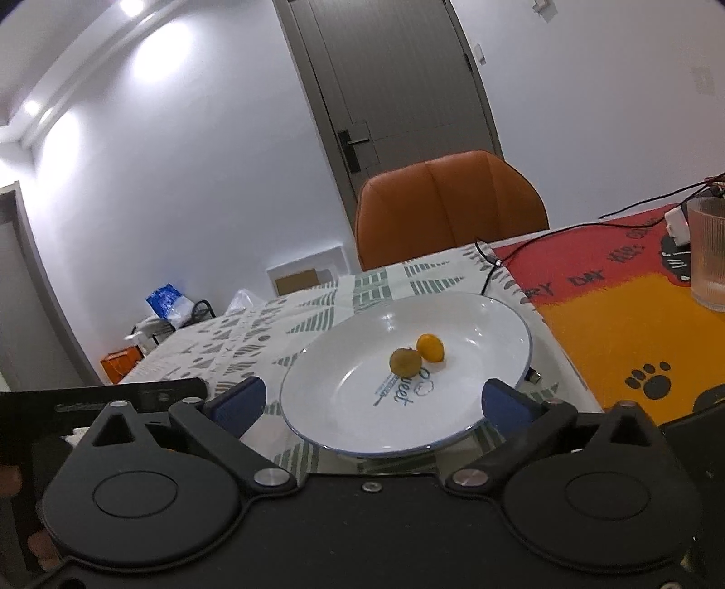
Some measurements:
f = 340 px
Input: Would the small bright orange fruit located at [431, 348] make it through a 51 millimetres-wide passage? (yes/no)
Output: yes
Input: From the camera, how far is the white plate located at [340, 397]?
Output: 296 millimetres
